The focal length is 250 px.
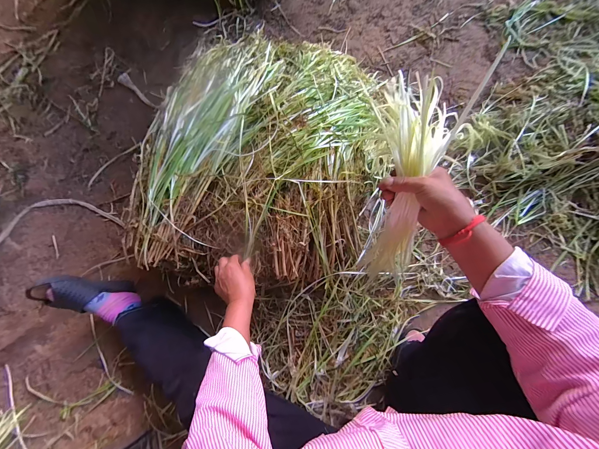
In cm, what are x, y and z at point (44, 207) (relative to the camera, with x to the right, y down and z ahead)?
(-85.6, -5.6, 84.3)

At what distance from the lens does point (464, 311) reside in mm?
362

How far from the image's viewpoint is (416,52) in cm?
82.1

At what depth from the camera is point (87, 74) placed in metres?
0.930

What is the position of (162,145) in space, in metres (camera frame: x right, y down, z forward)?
(-0.310, -0.180, 0.570)

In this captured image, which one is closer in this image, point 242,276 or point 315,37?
point 242,276

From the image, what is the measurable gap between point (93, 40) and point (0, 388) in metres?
1.209

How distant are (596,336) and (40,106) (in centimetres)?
151.5

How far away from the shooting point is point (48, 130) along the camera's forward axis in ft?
2.921

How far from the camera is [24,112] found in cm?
91.7

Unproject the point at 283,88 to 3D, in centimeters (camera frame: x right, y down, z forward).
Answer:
(-3.8, -32.7, 60.3)

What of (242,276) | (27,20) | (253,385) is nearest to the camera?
(253,385)

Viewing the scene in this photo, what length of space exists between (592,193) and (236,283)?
34.71 inches

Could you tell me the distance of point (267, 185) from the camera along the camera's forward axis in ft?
1.867

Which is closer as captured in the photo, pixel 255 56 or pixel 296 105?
pixel 296 105

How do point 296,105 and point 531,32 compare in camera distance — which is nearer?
point 296,105

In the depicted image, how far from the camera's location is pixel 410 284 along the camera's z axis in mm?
663

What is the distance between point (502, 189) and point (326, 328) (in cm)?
61.9

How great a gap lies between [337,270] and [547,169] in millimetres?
592

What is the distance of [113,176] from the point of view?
2.780 feet

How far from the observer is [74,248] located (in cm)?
79.9

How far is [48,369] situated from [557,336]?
1120 millimetres

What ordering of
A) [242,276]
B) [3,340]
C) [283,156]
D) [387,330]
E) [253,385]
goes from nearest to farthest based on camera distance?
[253,385]
[242,276]
[283,156]
[387,330]
[3,340]
